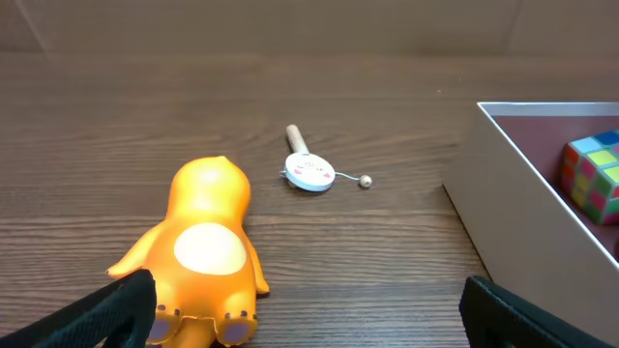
Q: aligned with the orange toy within 40 millimeters?
A: No
Q: aligned with the wooden handle within 30 millimeters?
A: No
Q: What's the fingertip-to-target distance if the target is the small pastel puzzle cube? Report lengths in mm. Just the number.
A: 293
Q: Along the tool's pointing axis, how far past the tip is the orange toy? Report lengths in mm. Just the number.
A: 60
